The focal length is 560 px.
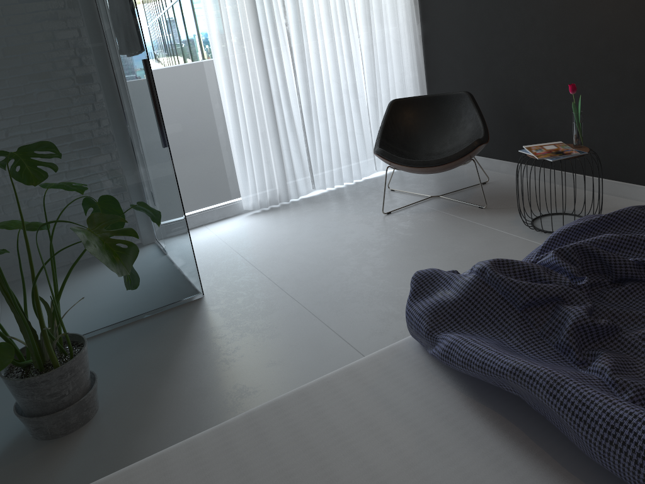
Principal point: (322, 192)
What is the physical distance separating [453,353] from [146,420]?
4.41 feet

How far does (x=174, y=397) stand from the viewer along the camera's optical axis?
2.18 meters

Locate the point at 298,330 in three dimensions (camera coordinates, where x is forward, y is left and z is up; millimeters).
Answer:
(2526, 107, -627)

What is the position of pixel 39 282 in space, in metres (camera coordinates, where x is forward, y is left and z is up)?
(2.62, 1.33, -0.42)

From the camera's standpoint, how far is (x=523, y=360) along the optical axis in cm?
110

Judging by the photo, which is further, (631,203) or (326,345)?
(631,203)

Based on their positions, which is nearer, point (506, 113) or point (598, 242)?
point (598, 242)

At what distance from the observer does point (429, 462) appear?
1.11 metres

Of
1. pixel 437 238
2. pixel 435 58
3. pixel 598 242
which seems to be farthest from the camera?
pixel 435 58

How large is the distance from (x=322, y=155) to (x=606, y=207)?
209 cm

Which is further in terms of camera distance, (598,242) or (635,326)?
(598,242)

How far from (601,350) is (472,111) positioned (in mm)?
2968

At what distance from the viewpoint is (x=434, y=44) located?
4629 millimetres

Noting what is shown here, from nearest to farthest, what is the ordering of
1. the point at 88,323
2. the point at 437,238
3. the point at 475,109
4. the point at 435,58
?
the point at 88,323 → the point at 437,238 → the point at 475,109 → the point at 435,58

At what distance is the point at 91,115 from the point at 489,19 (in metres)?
2.85

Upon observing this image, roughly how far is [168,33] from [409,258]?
2.29 meters

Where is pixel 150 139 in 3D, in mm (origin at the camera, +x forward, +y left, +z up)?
(2734, 843, 259)

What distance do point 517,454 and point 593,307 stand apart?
384 mm

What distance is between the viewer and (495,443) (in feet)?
3.71

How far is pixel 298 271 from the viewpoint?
314 centimetres

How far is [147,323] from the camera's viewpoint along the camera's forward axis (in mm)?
2815

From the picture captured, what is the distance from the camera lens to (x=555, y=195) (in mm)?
3395

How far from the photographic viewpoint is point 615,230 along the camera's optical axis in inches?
64.0
